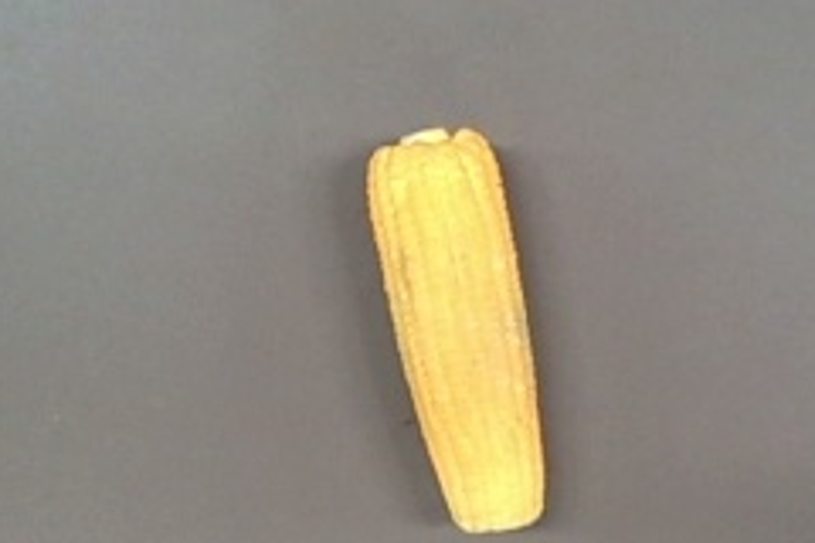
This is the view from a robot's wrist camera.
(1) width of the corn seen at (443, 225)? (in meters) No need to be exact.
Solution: About 0.05 meters
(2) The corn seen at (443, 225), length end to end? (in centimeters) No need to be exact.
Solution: About 15 centimeters
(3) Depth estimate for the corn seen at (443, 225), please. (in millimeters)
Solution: About 475 millimeters
